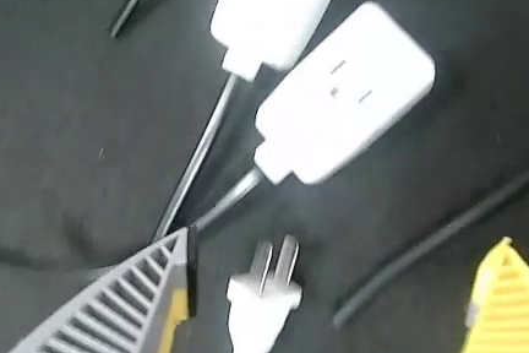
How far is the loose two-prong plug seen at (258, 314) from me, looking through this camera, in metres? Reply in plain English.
Approximately 0.174 metres.
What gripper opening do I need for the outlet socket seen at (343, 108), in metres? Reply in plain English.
That'd be about 0.032 metres.
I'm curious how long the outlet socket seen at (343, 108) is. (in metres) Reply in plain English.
0.058 metres end to end.
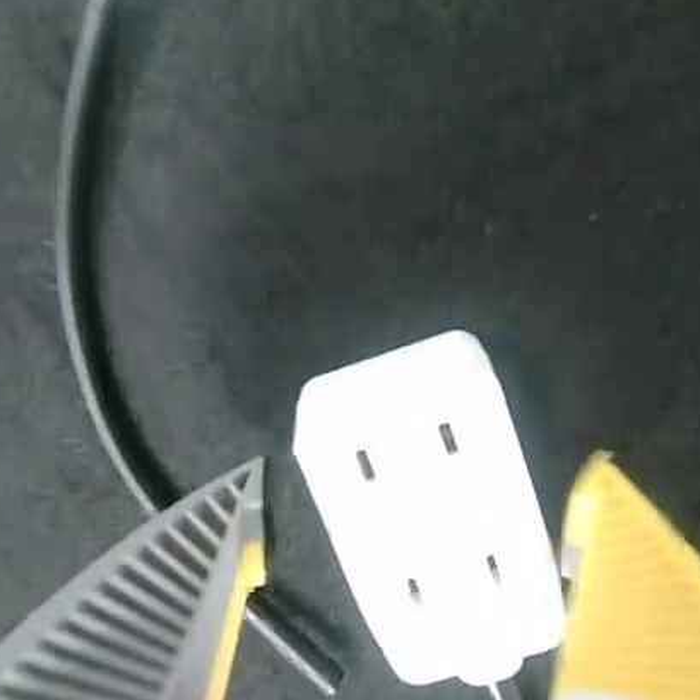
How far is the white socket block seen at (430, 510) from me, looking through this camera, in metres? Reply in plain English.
Approximately 0.116 metres.
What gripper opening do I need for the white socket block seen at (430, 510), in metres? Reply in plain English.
That'd be about 0.031 metres.
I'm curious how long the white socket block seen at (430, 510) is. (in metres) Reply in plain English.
0.055 metres end to end.
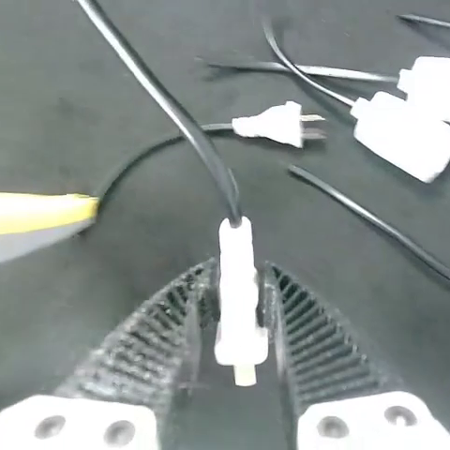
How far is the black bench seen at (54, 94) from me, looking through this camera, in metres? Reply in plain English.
Approximately 0.294 metres.
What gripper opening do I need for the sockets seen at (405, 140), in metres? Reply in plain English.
That'd be about 0.034 metres.
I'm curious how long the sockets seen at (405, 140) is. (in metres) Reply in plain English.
0.065 metres end to end.
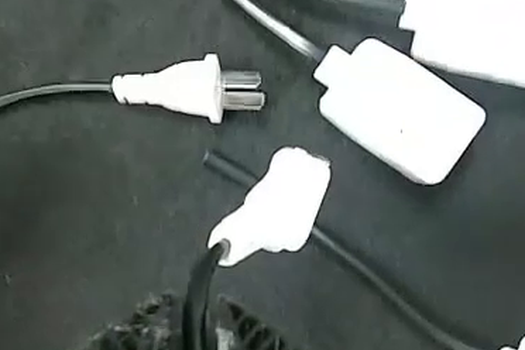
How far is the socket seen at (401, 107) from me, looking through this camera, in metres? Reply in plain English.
Approximately 0.219 metres.
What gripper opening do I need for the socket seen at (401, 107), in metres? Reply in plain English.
That'd be about 0.033 metres.
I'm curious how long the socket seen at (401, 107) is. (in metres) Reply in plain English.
0.056 metres end to end.
